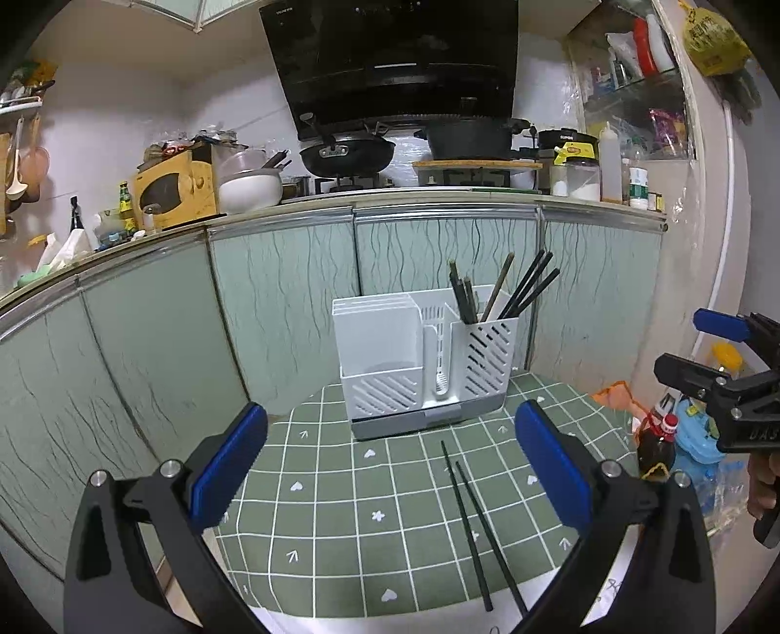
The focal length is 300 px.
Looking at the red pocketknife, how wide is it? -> Not found.
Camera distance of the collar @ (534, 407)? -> Not in frame.
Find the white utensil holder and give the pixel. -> (424, 361)
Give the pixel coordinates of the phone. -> Not found.
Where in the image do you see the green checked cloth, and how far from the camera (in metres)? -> (351, 507), 0.300 m
